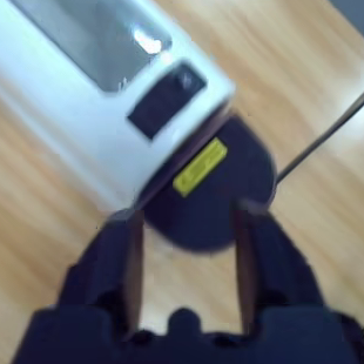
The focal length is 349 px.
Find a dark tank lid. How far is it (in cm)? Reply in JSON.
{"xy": [208, 180], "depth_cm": 24.3}
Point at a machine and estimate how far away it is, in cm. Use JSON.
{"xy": [56, 46], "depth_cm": 18.8}
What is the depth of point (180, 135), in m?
0.195
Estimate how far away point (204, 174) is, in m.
0.243
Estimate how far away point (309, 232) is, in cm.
43.7
